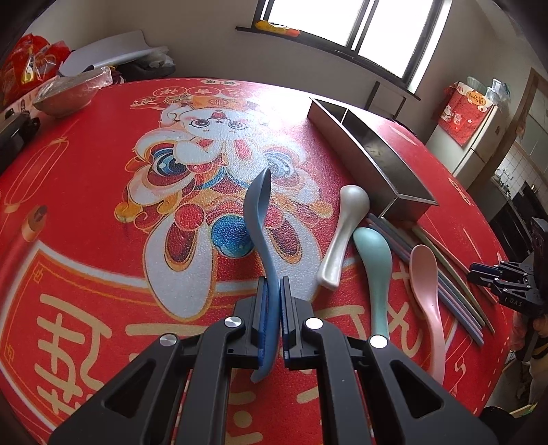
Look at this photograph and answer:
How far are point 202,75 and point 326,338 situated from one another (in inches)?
52.04

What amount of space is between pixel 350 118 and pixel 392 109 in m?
1.49

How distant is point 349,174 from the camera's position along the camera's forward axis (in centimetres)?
25.7

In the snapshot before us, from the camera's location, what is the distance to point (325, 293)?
142 mm

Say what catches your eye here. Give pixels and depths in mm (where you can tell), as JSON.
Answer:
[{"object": "dark blue spoon", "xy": [259, 212]}, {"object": "white spoon", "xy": [344, 233], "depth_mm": 174}, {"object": "wrapped bowl", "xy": [67, 92]}, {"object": "steel utensil tray", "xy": [373, 150], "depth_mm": 314}, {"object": "teal spoon", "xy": [375, 259], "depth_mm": 151}, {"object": "pink spoon", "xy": [426, 284], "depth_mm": 153}]

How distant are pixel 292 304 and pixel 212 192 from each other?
12.5cm

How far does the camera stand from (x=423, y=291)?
0.488 feet

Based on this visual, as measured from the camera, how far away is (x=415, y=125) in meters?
1.47

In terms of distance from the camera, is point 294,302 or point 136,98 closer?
point 294,302

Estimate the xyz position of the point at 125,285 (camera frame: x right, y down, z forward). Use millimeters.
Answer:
(-94, 37, 108)

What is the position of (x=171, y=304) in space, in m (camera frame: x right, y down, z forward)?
(-0.061, 0.046, 0.111)

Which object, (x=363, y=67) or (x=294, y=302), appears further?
(x=363, y=67)

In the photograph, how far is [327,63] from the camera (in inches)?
39.73

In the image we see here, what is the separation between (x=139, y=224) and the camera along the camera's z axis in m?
0.14

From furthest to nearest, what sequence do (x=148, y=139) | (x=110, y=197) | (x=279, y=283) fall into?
(x=148, y=139)
(x=110, y=197)
(x=279, y=283)

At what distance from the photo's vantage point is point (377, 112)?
1.35m

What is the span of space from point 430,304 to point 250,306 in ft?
0.53

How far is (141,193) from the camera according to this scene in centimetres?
15.6
